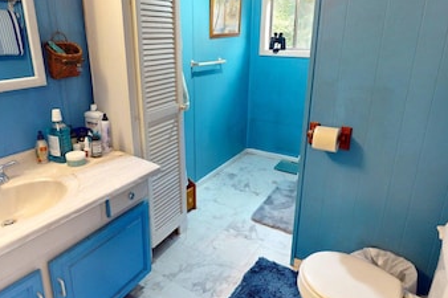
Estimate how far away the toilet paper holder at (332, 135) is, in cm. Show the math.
Opposite edges: (306, 135), (351, 141)
Physical size ≈ 21.8 cm
Apparent size = √((351 - 306)² + (141 - 135)²) = 45 px
Focal length ≈ 310 px
Distance from the camera = focal length × physical size / apparent size = 310 × 21.8 / 45 = 150.2 cm
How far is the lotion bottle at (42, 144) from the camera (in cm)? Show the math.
Opposite edges: (40, 130), (40, 162)
Physical size ≈ 15.6 cm
Apparent size = 162 - 130 = 32 px
Distance from the camera = focal length × physical size / apparent size = 310 × 15.6 / 32 = 151.1 cm
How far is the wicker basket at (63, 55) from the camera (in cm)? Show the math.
Opposite edges: (60, 31), (60, 79)
Physical size ≈ 23.2 cm
Apparent size = 79 - 31 = 48 px
Distance from the camera = focal length × physical size / apparent size = 310 × 23.2 / 48 = 149.8 cm
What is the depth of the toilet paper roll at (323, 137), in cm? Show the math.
Opposite edges: (310, 141), (338, 141)
Physical size ≈ 13.0 cm
Apparent size = 338 - 310 = 28 px
Distance from the camera = focal length × physical size / apparent size = 310 × 13.0 / 28 = 143.9 cm
